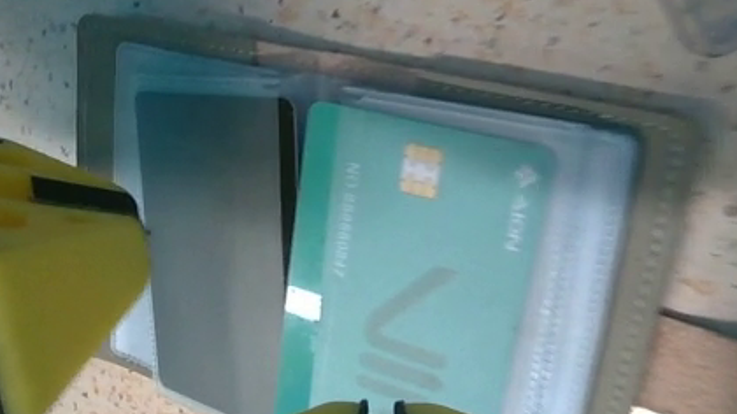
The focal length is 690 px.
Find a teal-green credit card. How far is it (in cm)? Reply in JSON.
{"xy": [422, 216], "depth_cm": 15.1}
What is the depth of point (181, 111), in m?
0.18
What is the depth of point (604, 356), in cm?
14.8
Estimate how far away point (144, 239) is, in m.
0.14
